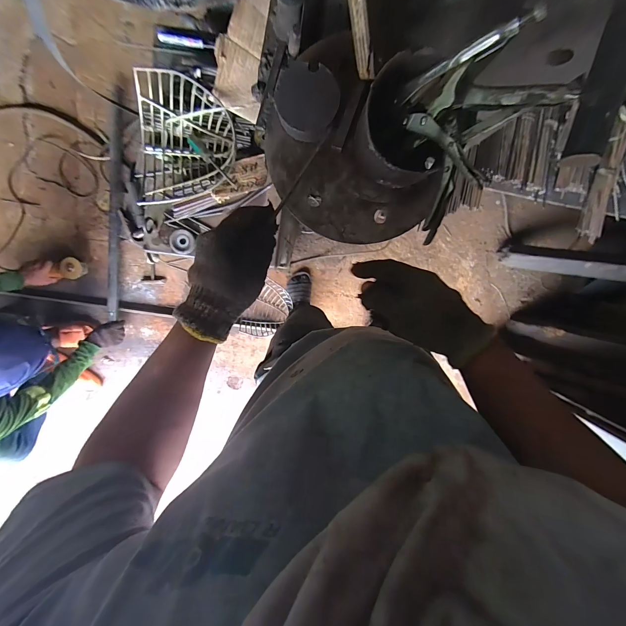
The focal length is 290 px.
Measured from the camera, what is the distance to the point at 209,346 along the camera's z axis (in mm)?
317

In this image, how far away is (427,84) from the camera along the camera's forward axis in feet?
0.959

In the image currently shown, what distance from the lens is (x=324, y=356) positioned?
1.059ft

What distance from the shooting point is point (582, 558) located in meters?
0.152

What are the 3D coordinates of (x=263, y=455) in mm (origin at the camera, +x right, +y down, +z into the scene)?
(-35, 102, 212)

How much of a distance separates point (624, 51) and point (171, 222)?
0.757m

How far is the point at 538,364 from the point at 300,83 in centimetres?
139.8

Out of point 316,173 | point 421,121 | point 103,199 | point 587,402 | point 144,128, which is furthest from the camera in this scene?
point 103,199

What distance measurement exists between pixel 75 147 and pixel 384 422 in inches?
58.93

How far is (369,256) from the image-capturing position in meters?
1.201

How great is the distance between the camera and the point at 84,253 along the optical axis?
1210 mm

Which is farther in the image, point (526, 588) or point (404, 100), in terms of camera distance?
point (404, 100)

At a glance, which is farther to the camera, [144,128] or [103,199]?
[103,199]

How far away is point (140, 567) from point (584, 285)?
155.7cm

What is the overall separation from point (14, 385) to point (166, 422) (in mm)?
666

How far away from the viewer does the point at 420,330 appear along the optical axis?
29.9 centimetres

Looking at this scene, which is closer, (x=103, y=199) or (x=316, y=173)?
(x=316, y=173)

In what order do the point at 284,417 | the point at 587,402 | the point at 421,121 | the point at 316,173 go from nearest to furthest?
the point at 284,417 < the point at 421,121 < the point at 316,173 < the point at 587,402

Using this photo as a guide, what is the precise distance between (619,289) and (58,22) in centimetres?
222.6

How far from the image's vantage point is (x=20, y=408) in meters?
0.886

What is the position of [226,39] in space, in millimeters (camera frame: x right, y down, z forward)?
(-159, -506, 537)

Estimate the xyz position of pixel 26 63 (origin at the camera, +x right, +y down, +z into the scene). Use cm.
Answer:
(-104.4, -91.2, 107.5)

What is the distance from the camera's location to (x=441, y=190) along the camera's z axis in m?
0.292
